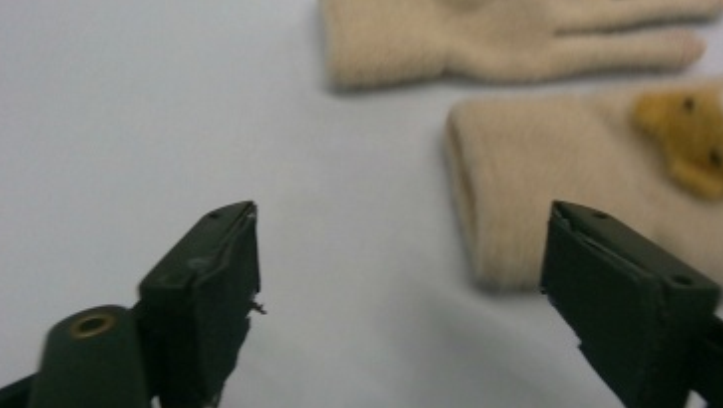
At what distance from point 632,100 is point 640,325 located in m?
0.12

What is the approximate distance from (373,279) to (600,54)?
0.14 metres

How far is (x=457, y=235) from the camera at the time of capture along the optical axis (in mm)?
152

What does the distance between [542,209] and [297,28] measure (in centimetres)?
15.7

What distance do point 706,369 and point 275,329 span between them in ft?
0.36

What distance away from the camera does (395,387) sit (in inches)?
5.09

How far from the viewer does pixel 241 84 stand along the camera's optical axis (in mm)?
203

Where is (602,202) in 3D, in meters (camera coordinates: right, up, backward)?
(0.073, 0.001, -0.131)

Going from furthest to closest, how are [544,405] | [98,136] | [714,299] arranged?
[98,136], [544,405], [714,299]

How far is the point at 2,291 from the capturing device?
0.506 ft

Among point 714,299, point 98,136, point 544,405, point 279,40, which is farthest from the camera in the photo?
point 279,40

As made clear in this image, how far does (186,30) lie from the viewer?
0.23 m

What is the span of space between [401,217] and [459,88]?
0.07 m

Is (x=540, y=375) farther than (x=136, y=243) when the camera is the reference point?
No

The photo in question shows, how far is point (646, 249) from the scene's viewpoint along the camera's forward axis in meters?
0.07

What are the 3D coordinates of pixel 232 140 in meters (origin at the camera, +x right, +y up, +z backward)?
(-0.055, 0.027, -0.184)

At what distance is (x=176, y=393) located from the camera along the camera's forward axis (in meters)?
0.07

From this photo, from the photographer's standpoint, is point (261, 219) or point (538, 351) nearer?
point (538, 351)

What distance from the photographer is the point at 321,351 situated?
13.6 cm

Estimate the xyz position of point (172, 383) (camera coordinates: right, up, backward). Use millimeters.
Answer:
(-30, -29, -69)

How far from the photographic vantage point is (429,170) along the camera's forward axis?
0.17 meters

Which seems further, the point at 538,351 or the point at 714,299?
the point at 538,351

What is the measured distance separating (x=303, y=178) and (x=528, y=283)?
0.297 ft
